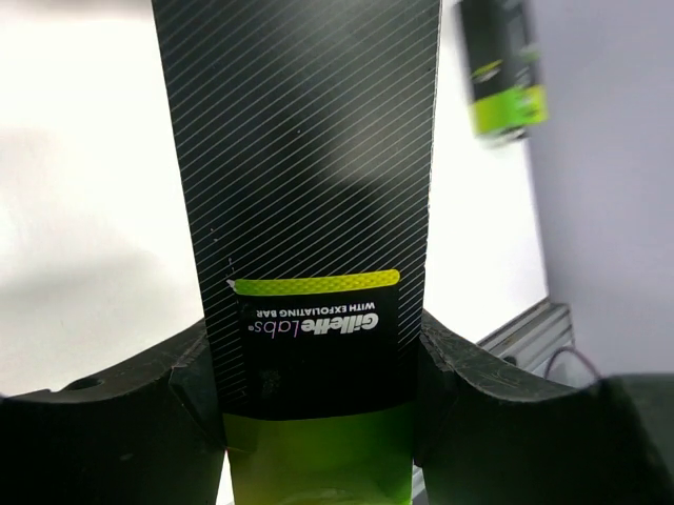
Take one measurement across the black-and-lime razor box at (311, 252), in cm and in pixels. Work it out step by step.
True span ≈ 5.0 cm
Opposite edges: (194, 252), (424, 252)
Span in pixels = 424 − 194 = 230 px
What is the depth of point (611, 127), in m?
0.613
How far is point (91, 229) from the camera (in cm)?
30.1
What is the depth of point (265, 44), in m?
0.074
